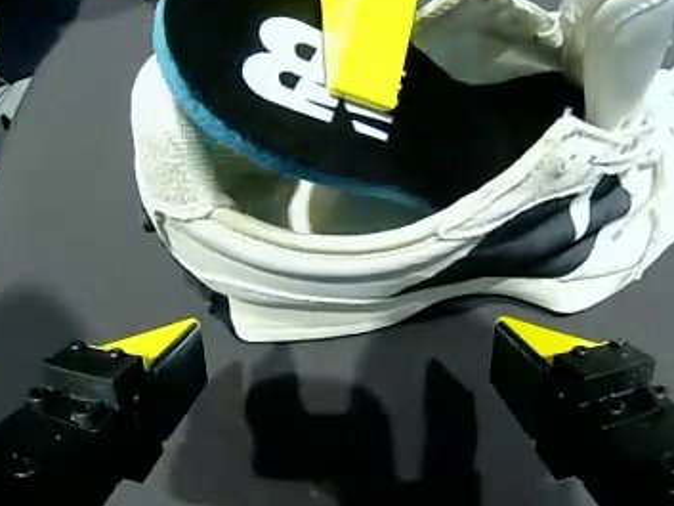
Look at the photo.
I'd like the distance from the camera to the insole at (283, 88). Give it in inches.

3.3 inches

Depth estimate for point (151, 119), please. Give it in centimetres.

8.8 centimetres

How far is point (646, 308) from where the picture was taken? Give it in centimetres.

17.3 centimetres

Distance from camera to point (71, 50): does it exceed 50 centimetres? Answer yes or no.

no

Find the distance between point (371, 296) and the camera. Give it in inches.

5.5 inches

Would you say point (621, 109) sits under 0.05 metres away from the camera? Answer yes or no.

no

